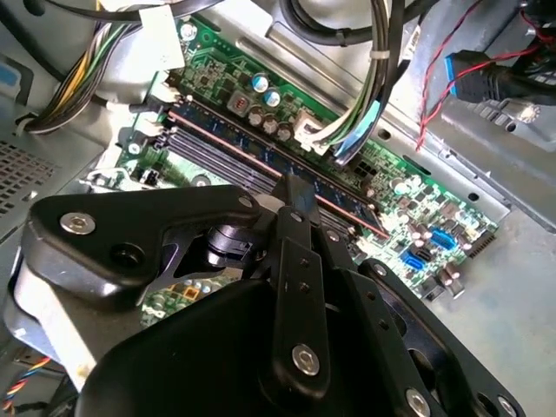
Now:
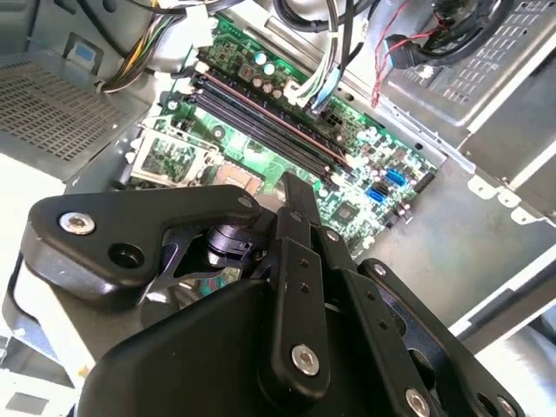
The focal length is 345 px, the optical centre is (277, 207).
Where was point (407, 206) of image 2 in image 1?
[455, 275]
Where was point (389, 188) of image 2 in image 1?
[432, 250]
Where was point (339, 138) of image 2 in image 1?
[370, 192]
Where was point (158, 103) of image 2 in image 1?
[117, 144]
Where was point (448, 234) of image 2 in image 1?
[525, 330]
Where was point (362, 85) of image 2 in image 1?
[402, 117]
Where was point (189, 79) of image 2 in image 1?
[156, 114]
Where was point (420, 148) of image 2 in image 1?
[476, 199]
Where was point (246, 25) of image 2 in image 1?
[239, 35]
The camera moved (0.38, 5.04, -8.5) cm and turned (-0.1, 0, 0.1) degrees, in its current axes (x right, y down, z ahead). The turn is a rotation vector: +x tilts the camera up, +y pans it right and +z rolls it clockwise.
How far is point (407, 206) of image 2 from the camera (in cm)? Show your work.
Same point in image 1: (455, 275)
Lens distortion: small
Corrected for the turn = (455, 275) rotated by (0.1, 0, -0.1) degrees = (455, 274)
Parallax in y = 274 - 206 = 68 px
Pixels from centre = 274 - 207 = 67 px
Depth = (focal length · move down - pixels from centre · move ahead) / parallax = (345 · 5.04 - 67 · (-8.5)) / 68 = (1738.8 - (-569.5)) / 68 = 2308.3 / 68 = 33.9 cm
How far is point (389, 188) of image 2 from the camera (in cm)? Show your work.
Same point in image 1: (432, 250)
Lens distortion: small
Corrected for the turn = (432, 250) rotated by (0.1, 0, -0.1) degrees = (432, 249)
Parallax in y = 249 - 188 = 61 px
Pixels from centre = 249 - 207 = 42 px
Depth = (focal length · move down - pixels from centre · move ahead) / parallax = (345 · 5.04 - 42 · (-8.5)) / 61 = (1738.8 - (-357)) / 61 = 2095.8 / 61 = 34.4 cm
